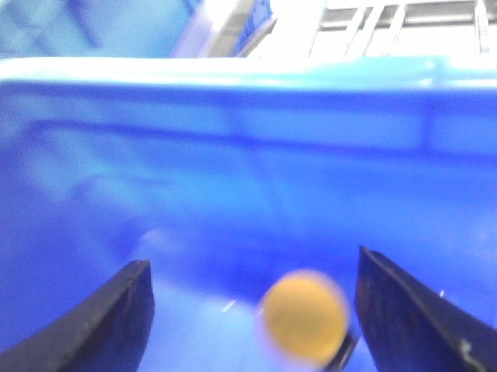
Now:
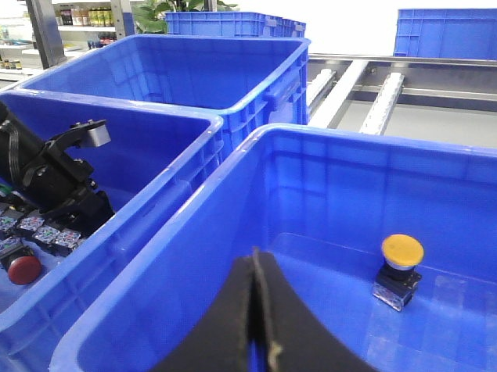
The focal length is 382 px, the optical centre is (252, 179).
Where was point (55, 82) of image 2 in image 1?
out of view
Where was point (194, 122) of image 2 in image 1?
out of view
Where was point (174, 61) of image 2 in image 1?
out of view
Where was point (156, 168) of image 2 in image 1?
out of view
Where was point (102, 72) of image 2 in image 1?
out of view
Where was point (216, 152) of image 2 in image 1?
out of view
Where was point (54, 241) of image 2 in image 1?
out of view
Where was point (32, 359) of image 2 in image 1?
out of view
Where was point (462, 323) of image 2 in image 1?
out of view
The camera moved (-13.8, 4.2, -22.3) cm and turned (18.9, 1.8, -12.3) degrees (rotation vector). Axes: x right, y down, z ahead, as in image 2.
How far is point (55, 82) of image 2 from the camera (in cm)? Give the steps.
Match in image 1: out of view, so can't triangulate
Depth ≈ 68.6 cm
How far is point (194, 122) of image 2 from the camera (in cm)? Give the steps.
Match in image 1: out of view, so can't triangulate
Depth ≈ 44.3 cm
